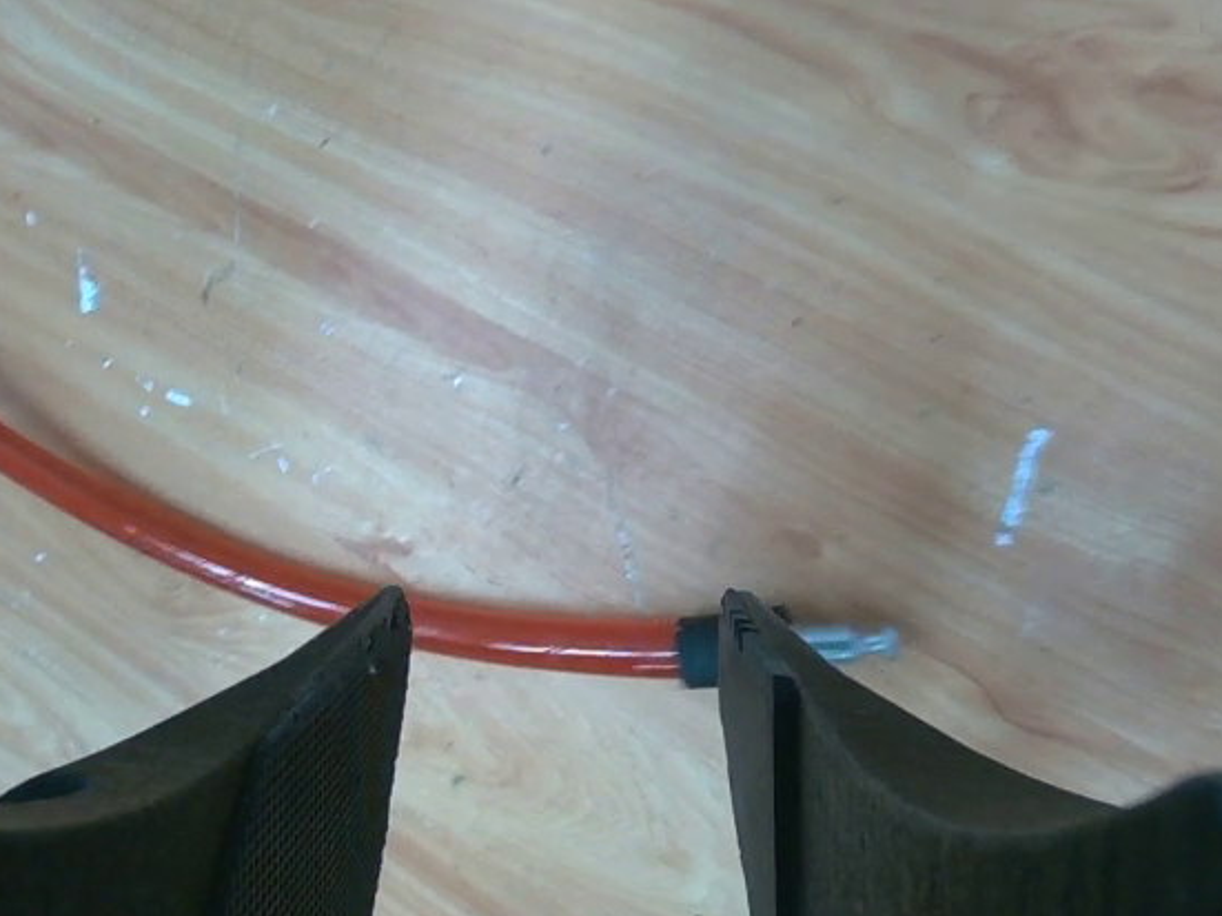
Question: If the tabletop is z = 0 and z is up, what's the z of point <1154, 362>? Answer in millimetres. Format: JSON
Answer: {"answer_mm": 0}

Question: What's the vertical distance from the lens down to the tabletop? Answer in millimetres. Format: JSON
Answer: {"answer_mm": 216}

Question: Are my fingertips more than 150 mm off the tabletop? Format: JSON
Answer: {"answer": false}

